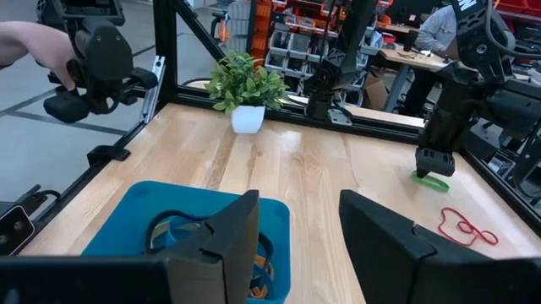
distance from the surface at (83, 97) to the surface at (266, 43) is roughly 2.09 meters
In this image, the depth of the surface at (266, 43) is roughly 2.26 meters.
Compared with the surface at (375, 236), the surface at (93, 80) is farther from the lens by 0.26 meters.
Comparing how far the surface at (372, 116) and the surface at (208, 214) are from the camera, the farther is the surface at (372, 116).
The camera sees the surface at (83, 97) at a depth of 0.36 meters.
In camera coordinates, the surface at (163, 85) has a depth of 0.61 meters.
